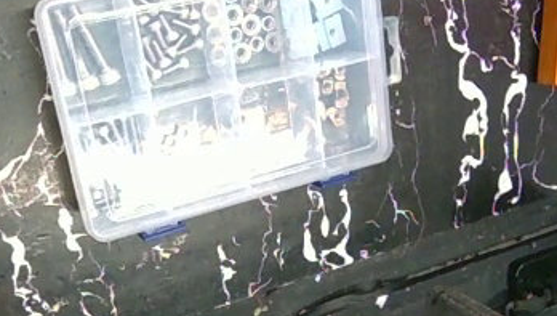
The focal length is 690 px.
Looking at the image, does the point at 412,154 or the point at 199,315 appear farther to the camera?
the point at 412,154

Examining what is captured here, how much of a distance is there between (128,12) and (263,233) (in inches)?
7.16

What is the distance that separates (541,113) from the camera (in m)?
0.569

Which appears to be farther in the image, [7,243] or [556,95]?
[556,95]

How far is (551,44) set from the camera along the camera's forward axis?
1.775 ft

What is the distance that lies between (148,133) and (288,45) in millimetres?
99

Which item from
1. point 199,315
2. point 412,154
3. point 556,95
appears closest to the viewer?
point 199,315

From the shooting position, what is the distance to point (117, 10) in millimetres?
366

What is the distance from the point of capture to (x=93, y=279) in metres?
0.428

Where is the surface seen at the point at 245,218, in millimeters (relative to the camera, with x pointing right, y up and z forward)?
(-23, -42, 469)

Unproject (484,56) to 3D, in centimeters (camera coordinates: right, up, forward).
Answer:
(15.1, 7.3, 53.2)

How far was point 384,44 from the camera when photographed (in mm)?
484

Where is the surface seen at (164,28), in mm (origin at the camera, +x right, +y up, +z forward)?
(-63, 70, 380)

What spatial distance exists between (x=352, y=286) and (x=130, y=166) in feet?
0.715

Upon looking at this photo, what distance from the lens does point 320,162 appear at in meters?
0.435

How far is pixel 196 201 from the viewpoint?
1.323ft

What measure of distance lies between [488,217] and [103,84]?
341mm

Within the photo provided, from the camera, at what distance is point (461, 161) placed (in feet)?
1.783

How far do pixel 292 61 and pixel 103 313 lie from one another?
7.82 inches

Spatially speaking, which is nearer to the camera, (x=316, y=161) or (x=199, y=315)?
(x=316, y=161)

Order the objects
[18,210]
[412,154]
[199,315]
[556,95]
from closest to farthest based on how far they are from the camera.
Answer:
[18,210], [199,315], [412,154], [556,95]

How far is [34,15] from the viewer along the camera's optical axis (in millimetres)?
383

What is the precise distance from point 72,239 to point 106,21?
0.451 feet
